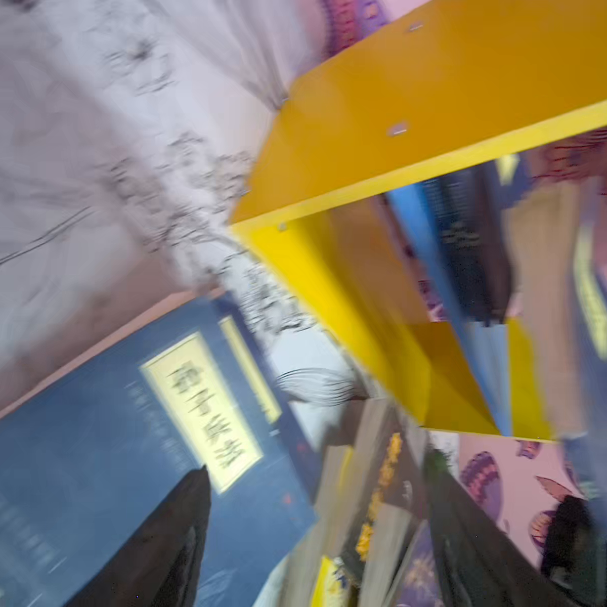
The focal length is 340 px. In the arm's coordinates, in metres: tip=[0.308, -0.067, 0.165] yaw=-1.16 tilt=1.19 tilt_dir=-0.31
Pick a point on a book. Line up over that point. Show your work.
Book: pixel (39, 491)
Spot straight below the gripper: (81, 463)
Gap right in the image ≈ -0.013 m
Gap up in the image ≈ -0.009 m
Image right, in the arm's axes = (cos(yaw), sin(yaw)) = (cos(-1.16), sin(-1.16)) = (0.399, -0.917)
Image up, in the arm's axes = (-sin(yaw), cos(yaw)) = (0.917, 0.399)
Move = gap right · image right + gap up · image up = -0.013 · (0.399, -0.917) + (-0.009) · (0.917, 0.399) = (-0.013, 0.008) m
New position = tip + move = (0.308, -0.067) + (-0.013, 0.008) = (0.295, -0.059) m
Length of the move = √((-0.013)² + 0.008²) = 0.015 m
Already lined up (within 0.02 m)? 0.015 < 0.02, so yes
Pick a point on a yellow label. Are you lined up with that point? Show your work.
Yellow label: pixel (183, 376)
Spot straight below the gripper: (81, 463)
Gap right in the image ≈ 0.035 m
Gap up in the image ≈ 0.038 m
Image right, in the arm's axes = (cos(yaw), sin(yaw)) = (cos(-1.16), sin(-1.16)) = (0.399, -0.917)
Image up, in the arm's axes = (-sin(yaw), cos(yaw)) = (0.917, 0.399)
Move = gap right · image right + gap up · image up = 0.035 · (0.399, -0.917) + 0.038 · (0.917, 0.399) = (0.049, -0.017) m
New position = tip + move = (0.308, -0.067) + (0.049, -0.017) = (0.357, -0.084) m
Length of the move = √(0.049² + (-0.017)²) = 0.052 m
Lined up (within 0.02 m)? 0.052 ≥ 0.02, so no
